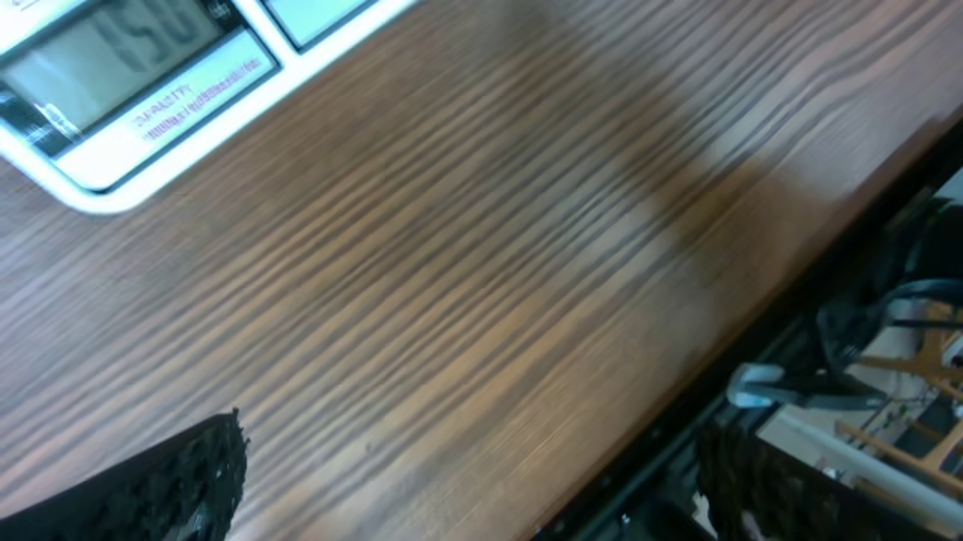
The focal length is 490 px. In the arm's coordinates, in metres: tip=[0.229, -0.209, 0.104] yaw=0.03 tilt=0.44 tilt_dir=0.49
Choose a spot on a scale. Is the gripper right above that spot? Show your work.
Scale: at (139, 77)
Spot straight below the gripper: (370, 283)
Error right in the image ≈ -0.066 m
Error up in the image ≈ 0.074 m
Image right, in the arm's axes = (cos(yaw), sin(yaw)) = (cos(0.03), sin(0.03)) = (1.000, 0.030)
Image up, in the arm's axes = (-sin(yaw), cos(yaw)) = (-0.030, 1.000)
Move = error right × image right + error up × image up = -0.066 × (1.000, 0.030) + 0.074 × (-0.030, 1.000) = (-0.068, 0.072) m
Goal = tip + move = (0.229, -0.209) + (-0.068, 0.072) = (0.161, -0.137) m
Distance to move = √((-0.068)² + 0.072²) = 0.099 m
Lined up (within 0.02 m)? 0.099 ≥ 0.02, so no
